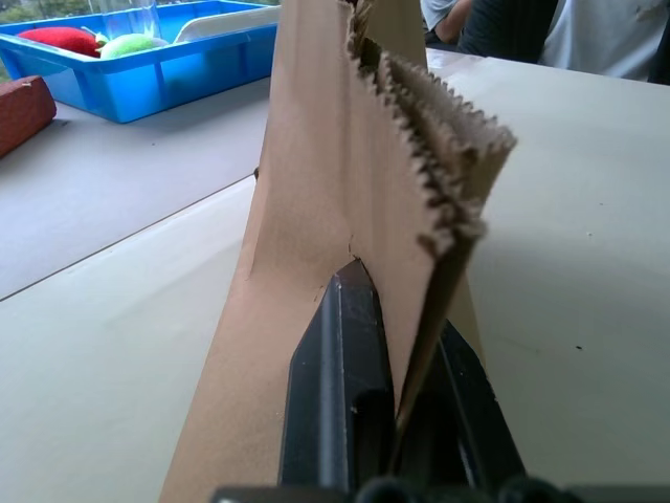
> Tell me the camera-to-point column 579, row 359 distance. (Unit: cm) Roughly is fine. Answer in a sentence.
Seen from the camera, point column 579, row 359 lies at a depth of 17cm.
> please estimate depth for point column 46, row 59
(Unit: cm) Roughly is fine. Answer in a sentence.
Along the camera's viewing axis, point column 46, row 59 is 36cm out.
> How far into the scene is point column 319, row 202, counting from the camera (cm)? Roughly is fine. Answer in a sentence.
In camera coordinates, point column 319, row 202 has a depth of 12cm.
